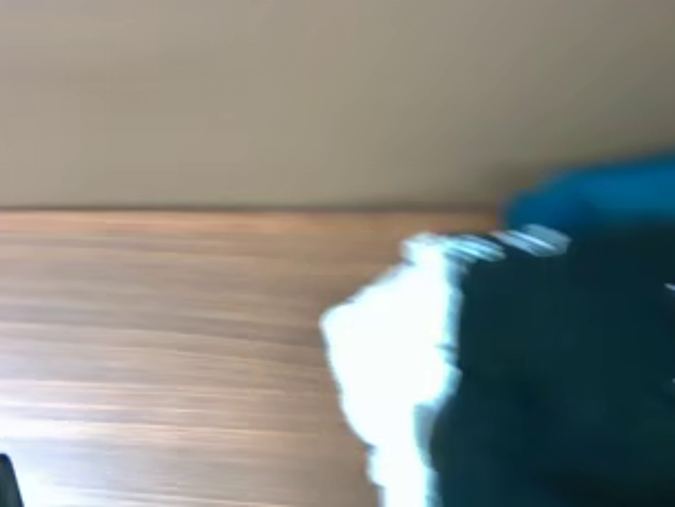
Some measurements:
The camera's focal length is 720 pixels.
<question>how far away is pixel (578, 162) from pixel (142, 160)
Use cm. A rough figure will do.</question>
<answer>29</answer>
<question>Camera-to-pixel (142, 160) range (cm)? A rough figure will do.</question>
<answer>50</answer>
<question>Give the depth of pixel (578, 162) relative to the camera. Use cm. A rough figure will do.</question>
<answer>45</answer>
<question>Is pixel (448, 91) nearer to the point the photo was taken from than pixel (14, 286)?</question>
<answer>yes</answer>
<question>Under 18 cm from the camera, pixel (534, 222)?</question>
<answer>no</answer>
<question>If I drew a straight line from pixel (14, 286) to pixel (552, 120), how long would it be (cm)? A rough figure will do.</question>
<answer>40</answer>
